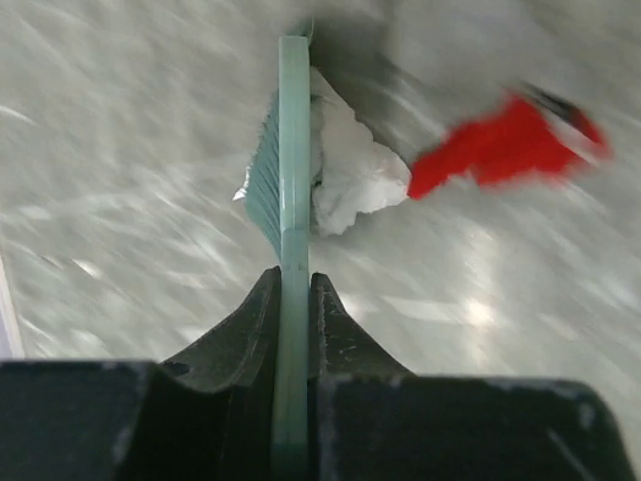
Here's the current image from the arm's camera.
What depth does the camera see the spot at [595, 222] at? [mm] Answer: Along the camera's viewing axis, the spot at [595, 222] is 206 mm out.
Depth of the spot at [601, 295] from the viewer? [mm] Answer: The estimated depth of the spot at [601, 295] from the camera is 214 mm.
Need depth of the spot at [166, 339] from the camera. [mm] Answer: The spot at [166, 339] has a depth from the camera of 332 mm.
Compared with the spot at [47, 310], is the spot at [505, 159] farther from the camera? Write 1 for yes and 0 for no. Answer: 0
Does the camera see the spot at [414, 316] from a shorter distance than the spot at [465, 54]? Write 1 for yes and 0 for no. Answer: 0
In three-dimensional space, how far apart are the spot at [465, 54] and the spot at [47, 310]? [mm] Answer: The distance from the spot at [465, 54] to the spot at [47, 310] is 353 mm.
